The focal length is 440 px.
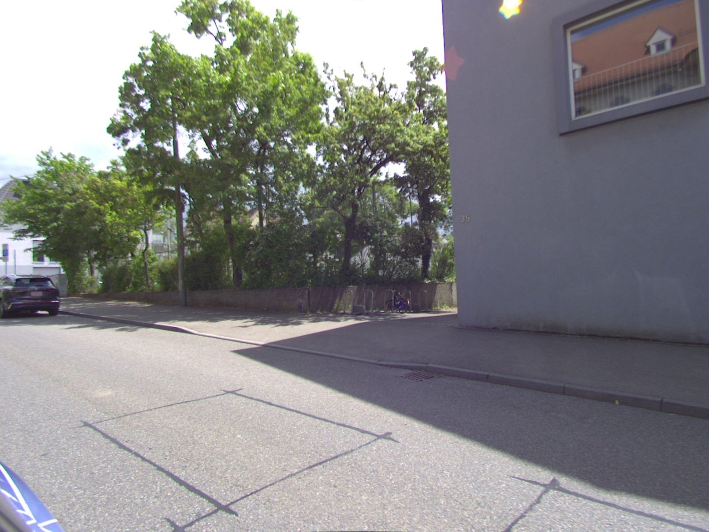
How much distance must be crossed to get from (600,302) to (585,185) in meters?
2.27

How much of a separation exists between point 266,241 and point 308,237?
150cm

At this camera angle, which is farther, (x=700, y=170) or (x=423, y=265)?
(x=423, y=265)

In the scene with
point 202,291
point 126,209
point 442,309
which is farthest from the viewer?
point 126,209

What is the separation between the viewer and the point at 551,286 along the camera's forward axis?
9.20 m

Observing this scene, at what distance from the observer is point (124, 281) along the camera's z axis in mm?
25811

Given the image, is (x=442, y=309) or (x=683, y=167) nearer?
(x=683, y=167)

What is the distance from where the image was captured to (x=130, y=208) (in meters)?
25.2

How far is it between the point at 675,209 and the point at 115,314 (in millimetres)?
17103

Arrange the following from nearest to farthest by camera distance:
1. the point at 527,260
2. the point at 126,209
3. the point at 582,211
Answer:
1. the point at 582,211
2. the point at 527,260
3. the point at 126,209

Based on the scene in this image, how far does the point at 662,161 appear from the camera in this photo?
311 inches

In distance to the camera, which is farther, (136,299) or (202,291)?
(136,299)

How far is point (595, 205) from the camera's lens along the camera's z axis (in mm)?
8634

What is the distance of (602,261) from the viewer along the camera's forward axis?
8526 mm

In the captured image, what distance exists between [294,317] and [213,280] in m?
7.00

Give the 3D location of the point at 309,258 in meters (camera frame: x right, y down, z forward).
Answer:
(-1.63, -0.27, 15.95)

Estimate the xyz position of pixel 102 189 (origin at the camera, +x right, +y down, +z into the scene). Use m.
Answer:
(-14.09, -4.17, 24.96)

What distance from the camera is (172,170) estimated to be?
18.8 meters

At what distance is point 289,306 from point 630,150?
10.6m

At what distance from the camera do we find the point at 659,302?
7907 millimetres

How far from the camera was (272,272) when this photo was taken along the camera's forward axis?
674 inches

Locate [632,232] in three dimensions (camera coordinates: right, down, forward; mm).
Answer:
(5207, -612, 8193)

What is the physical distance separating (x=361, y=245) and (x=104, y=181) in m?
19.2
